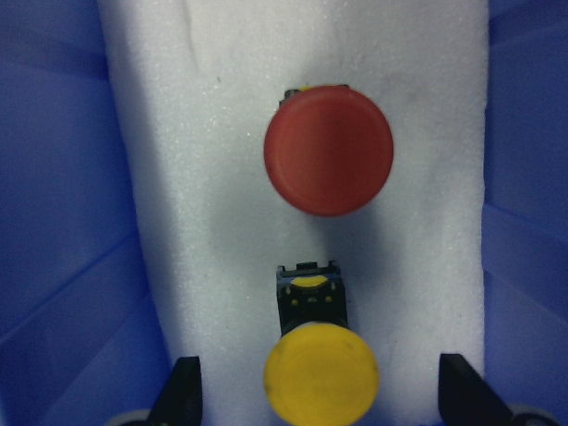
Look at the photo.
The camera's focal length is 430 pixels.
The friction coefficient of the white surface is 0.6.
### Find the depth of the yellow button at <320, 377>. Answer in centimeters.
13.7 cm

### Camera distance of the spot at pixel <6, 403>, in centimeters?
11.3 cm

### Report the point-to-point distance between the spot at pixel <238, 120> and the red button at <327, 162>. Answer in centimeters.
8.5 cm

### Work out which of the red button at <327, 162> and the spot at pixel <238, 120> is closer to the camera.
the red button at <327, 162>

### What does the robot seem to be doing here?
Picking up push buttons

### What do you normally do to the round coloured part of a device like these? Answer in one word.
Press

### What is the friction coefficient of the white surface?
It is 0.6

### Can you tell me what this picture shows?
A red push button and a yellow push button rest on a white surface inside a blue bin, with dark gripper fingers at the bottom edge.

